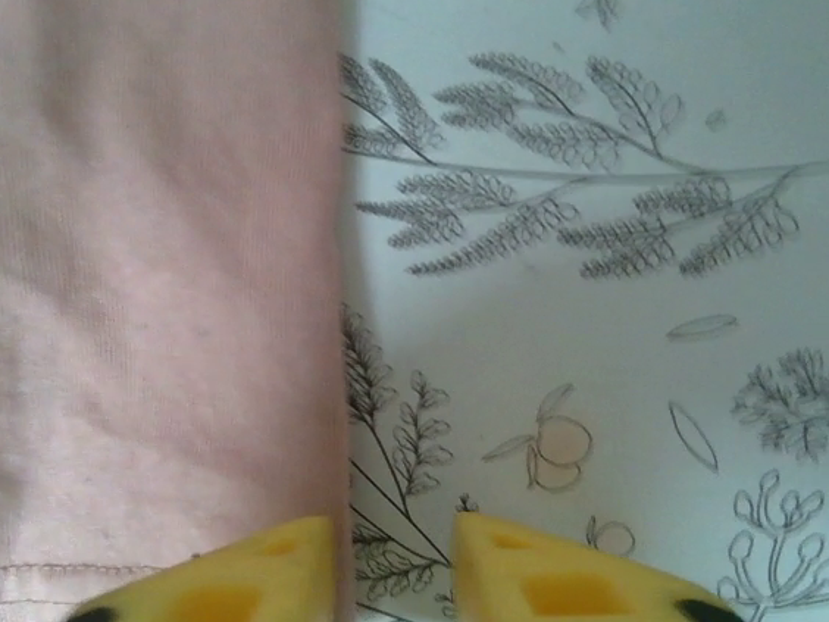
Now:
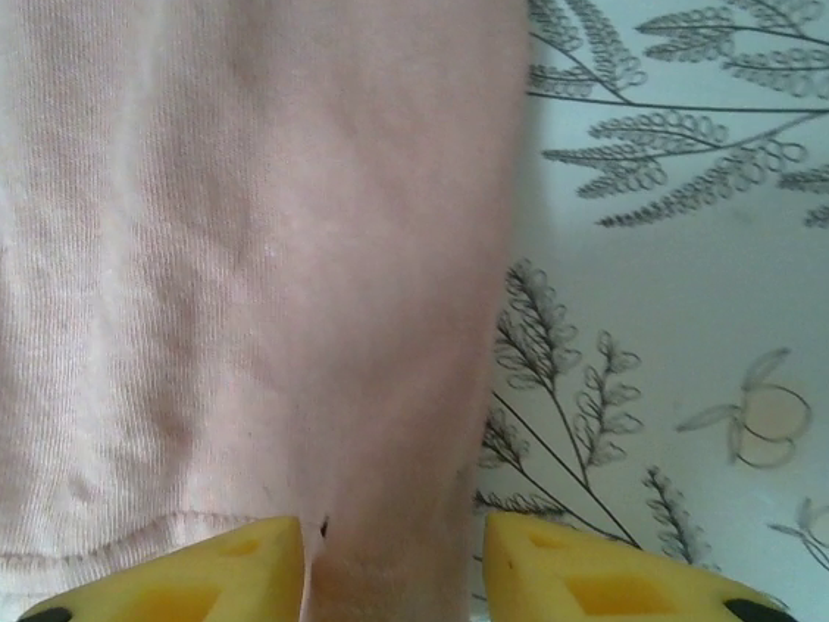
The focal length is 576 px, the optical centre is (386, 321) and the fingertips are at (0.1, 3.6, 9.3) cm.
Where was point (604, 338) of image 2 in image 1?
[417, 377]
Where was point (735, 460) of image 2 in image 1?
[533, 486]
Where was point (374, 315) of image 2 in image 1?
[213, 360]
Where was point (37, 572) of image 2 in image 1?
out of view
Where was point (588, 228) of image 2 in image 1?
[399, 275]
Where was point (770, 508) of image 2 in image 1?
[564, 527]
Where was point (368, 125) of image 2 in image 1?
[193, 178]
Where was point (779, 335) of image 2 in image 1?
[565, 373]
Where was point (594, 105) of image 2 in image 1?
[400, 162]
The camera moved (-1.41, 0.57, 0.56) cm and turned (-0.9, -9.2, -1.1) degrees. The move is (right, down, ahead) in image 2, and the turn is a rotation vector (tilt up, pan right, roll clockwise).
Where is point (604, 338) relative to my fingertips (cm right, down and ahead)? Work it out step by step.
In image 1: (417, 377)
Lens distortion: small
Corrected for the turn = (417, 377) rotated by (0.9, 9.2, 1.1) degrees = (510, 370)
Parallax in x = 510 - 604 = -94 px
Pixels from centre = 510 - 386 = 124 px
Depth = (focal length * move right - pixels from centre * move ahead) / parallax = (576 * (-1.41) - 124 * 0.56) / (-94) = (-812.16 - 69.44) / (-94) = -881.6 / (-94) = 9.4 cm
Right of the camera = (x - centre x) * depth / focal length = (604 - 386) * 9.4 / 576 = 3.6 cm
Down from the camera = (y - centre y) * depth / focal length = (338 - 321) * 9.4 / 576 = 0.3 cm
From the fingertips = (right, down, depth) - fingertips = (3.6, 0.3, 9.4) - (0.1, 3.6, 9.3) = (3.5, -3.3, 0.1) cm
Between the fingers? no
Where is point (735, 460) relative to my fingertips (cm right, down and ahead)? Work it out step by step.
In image 1: (533, 486)
Lens distortion: small
Corrected for the turn = (533, 486) rotated by (0.9, 9.2, 1.1) degrees = (632, 489)
Parallax in x = 632 - 735 = -103 px
Pixels from centre = 632 - 386 = 246 px
Depth = (focal length * move right - pixels from centre * move ahead) / parallax = (576 * (-1.41) - 246 * 0.56) / (-103) = (-812.16 - 137.76) / (-103) = -949.92 / (-103) = 9.2 cm
Right of the camera = (x - centre x) * depth / focal length = (735 - 386) * 9.2 / 576 = 5.6 cm
Down from the camera = (y - centre y) * depth / focal length = (460 - 321) * 9.2 / 576 = 2.2 cm
From the fingertips = (right, down, depth) - fingertips = (5.6, 2.2, 9.2) - (0.1, 3.6, 9.3) = (5.5, -1.4, -0.1) cm
Between the fingers? no
